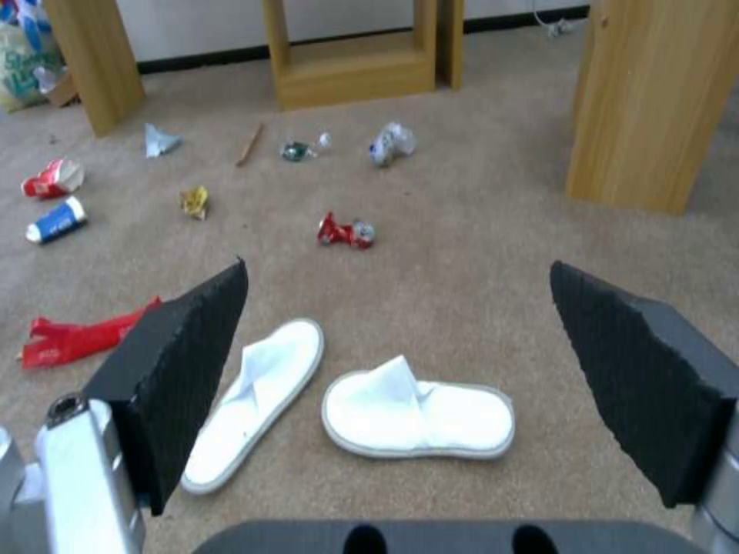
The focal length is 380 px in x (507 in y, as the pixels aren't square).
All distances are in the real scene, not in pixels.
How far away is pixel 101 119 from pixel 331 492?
1.454 meters

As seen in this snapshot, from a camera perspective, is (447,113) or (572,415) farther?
(447,113)

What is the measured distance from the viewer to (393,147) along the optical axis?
1053 mm

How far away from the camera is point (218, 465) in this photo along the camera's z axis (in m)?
0.510

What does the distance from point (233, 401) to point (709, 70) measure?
37.08 inches

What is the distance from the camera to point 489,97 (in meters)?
1.324

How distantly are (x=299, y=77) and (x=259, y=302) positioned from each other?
846 millimetres

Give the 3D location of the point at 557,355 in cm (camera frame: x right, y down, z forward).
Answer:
(30.8, 9.8, 60.6)

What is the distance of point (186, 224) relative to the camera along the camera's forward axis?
3.105 feet

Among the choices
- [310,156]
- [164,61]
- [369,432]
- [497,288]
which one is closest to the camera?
[369,432]

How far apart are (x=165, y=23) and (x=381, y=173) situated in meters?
1.498

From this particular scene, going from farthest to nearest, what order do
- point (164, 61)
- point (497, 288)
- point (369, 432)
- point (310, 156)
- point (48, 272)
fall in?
point (164, 61) > point (310, 156) > point (48, 272) > point (497, 288) > point (369, 432)

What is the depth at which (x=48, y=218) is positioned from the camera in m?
0.964

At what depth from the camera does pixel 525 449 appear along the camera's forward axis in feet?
1.686

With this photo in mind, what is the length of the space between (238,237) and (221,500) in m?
0.504

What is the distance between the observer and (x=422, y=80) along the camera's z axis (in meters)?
1.375

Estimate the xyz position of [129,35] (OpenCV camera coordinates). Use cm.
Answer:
(-119.5, -89.8, 185.0)

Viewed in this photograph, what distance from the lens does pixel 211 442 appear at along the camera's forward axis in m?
0.532

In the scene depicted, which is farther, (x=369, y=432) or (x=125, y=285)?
(x=125, y=285)

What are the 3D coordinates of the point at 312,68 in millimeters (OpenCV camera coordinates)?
(-215, -585, 1405)

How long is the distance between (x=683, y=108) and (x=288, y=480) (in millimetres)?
876

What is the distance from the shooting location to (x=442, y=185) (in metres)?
0.972

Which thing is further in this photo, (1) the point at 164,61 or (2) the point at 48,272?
(1) the point at 164,61
